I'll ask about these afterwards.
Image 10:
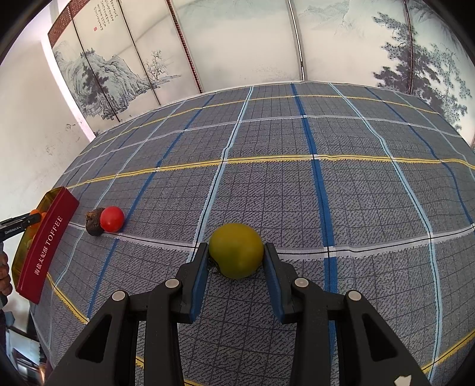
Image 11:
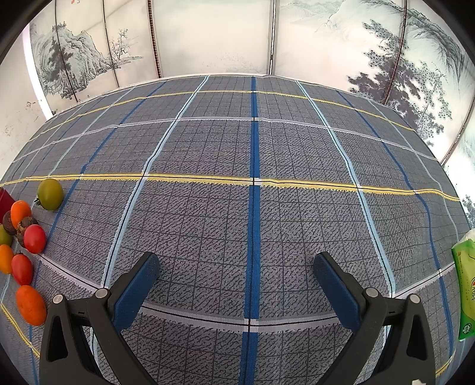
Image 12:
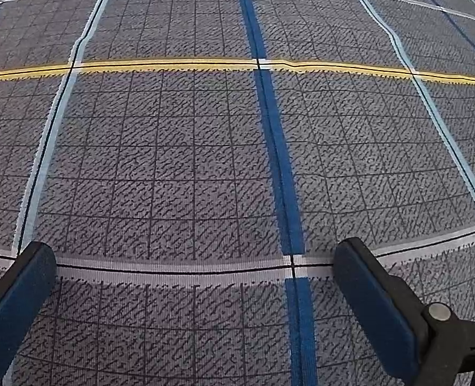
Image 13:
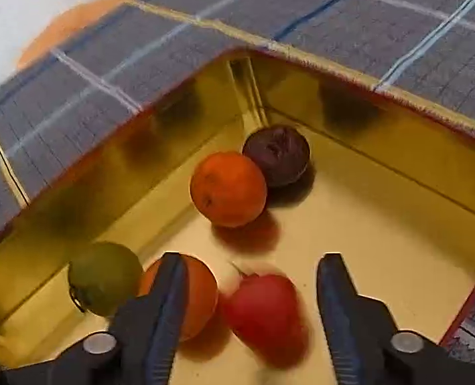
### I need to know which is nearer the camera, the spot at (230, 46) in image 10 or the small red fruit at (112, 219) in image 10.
Pretty sure it's the small red fruit at (112, 219) in image 10.

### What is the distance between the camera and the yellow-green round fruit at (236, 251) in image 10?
It's 10.8 cm away.

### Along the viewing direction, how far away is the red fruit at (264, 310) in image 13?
Around 15.3 cm.

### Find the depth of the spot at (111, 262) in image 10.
15.4 cm from the camera.

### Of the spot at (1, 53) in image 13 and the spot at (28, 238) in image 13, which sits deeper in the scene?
The spot at (1, 53) in image 13 sits farther back.

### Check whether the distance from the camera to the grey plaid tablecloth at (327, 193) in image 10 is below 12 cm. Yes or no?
no

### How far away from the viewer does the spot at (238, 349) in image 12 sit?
Maybe 10.2 cm.

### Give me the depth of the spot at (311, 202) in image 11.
It's roughly 14.0 cm from the lens.

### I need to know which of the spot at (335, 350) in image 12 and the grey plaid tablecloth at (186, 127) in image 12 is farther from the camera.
My answer is the grey plaid tablecloth at (186, 127) in image 12.

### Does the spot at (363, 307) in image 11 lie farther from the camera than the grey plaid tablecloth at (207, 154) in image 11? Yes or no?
no

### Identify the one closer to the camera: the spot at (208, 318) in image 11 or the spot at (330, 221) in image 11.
Should be the spot at (208, 318) in image 11.

